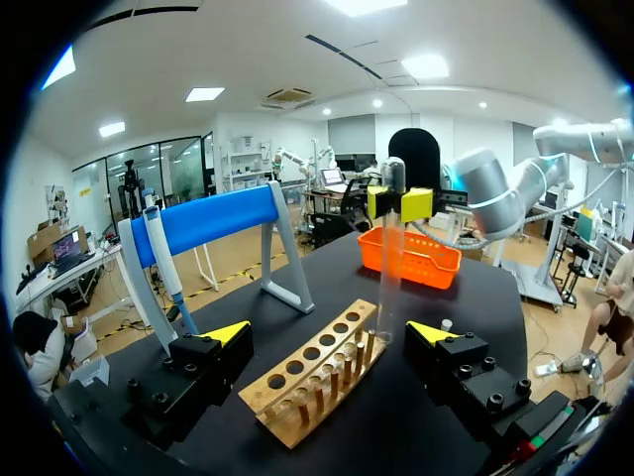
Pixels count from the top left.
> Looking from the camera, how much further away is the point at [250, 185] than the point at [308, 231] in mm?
Approx. 1383 millimeters.
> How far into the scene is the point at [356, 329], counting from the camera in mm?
Approx. 287 millimeters.
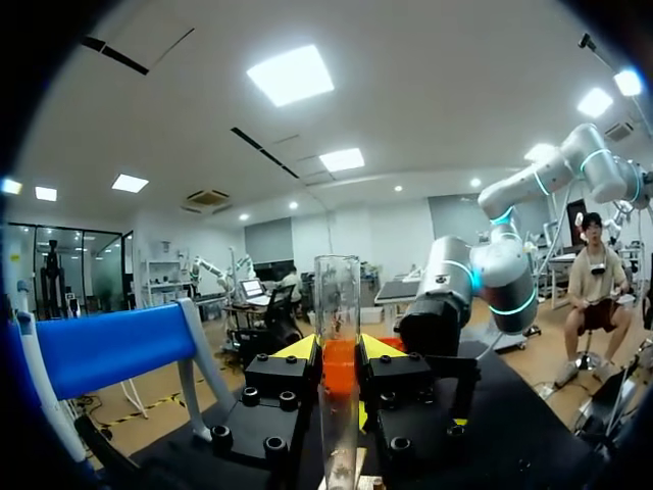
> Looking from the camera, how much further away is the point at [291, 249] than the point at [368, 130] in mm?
Approx. 3424 millimeters.
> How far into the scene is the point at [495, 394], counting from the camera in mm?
Approx. 284 millimeters.
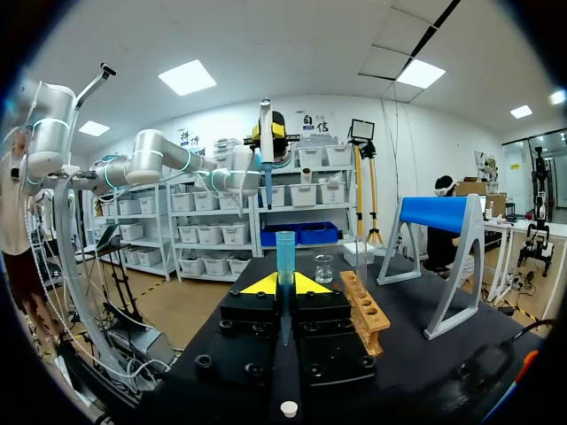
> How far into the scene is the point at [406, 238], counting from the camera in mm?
Approx. 2459 millimeters.
